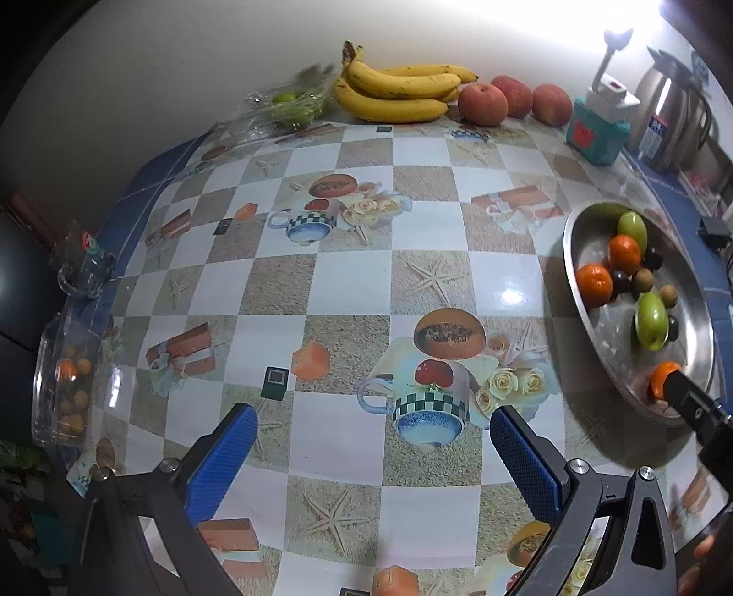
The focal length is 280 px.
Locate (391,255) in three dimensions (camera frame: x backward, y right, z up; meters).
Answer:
(-0.234, 0.017, 0.057)

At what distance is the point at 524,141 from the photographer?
0.286 m

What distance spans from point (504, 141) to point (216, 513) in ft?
1.673

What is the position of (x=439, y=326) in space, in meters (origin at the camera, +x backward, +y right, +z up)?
(-0.205, 0.050, -0.002)

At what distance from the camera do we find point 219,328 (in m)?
0.228

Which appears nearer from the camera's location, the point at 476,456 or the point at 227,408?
the point at 476,456

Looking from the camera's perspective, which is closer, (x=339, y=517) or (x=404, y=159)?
(x=339, y=517)

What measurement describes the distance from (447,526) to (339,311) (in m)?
0.178

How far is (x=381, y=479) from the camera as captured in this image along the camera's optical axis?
0.166 m

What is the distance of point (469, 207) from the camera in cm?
24.6

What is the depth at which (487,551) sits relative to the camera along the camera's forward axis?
133mm

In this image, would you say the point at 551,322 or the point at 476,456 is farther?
the point at 551,322

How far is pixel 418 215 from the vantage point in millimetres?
248

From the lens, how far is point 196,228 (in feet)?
0.952

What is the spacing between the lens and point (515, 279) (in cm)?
21.2

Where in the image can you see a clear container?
(64, 381)

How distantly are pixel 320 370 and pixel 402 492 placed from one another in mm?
104

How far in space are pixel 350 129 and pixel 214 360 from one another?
0.338 metres
